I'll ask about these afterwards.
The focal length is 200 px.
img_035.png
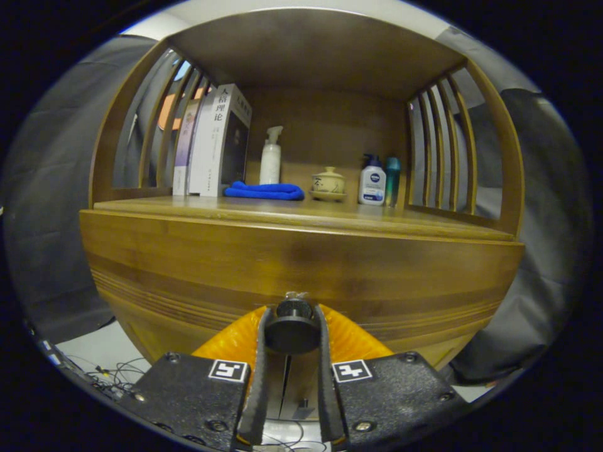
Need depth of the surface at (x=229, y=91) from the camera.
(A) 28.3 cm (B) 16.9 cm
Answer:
A
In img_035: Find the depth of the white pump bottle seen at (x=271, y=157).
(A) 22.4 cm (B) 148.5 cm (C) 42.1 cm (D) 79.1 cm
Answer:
C
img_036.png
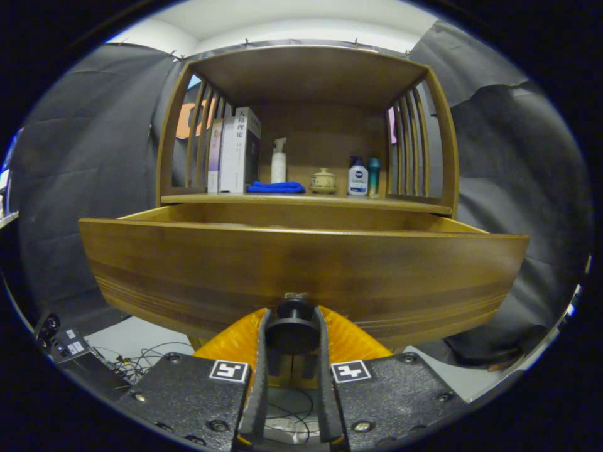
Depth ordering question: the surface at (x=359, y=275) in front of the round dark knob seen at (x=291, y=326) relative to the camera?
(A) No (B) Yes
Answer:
A
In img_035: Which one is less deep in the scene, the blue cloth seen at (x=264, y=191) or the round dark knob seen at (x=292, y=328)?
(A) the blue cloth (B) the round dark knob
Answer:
B
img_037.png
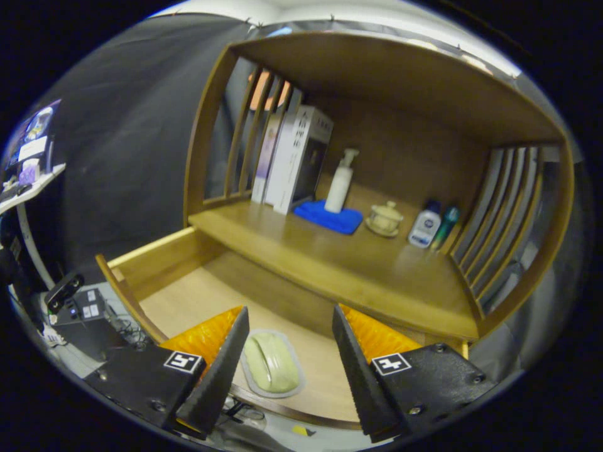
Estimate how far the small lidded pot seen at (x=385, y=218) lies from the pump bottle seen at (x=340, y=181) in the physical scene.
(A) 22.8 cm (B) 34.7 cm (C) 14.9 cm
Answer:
C
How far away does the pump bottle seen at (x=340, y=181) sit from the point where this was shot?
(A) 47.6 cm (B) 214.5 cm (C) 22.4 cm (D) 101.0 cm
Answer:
A
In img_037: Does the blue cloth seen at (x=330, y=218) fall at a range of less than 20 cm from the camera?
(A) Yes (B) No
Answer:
B
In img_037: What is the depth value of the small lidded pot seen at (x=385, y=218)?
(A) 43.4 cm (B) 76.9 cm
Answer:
A
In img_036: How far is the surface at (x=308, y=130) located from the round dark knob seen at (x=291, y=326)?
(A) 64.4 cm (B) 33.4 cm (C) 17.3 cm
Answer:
A
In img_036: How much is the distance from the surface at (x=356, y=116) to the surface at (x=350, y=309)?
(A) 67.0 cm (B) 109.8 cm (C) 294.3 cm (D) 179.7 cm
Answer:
A
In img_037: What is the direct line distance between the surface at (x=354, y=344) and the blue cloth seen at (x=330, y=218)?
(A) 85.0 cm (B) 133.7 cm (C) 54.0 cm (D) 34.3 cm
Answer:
D
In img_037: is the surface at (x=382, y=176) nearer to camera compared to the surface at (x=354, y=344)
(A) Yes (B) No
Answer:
B
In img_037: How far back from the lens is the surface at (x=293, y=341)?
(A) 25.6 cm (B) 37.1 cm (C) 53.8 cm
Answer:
A
